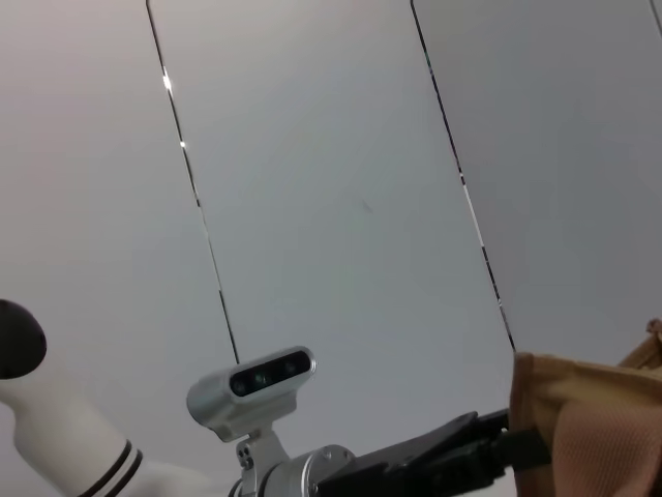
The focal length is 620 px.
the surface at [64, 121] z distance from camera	0.82 metres
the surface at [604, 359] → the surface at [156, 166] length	0.62 metres
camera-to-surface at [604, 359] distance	0.76 metres
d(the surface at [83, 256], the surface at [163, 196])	0.13 metres
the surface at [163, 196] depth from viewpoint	0.84 metres
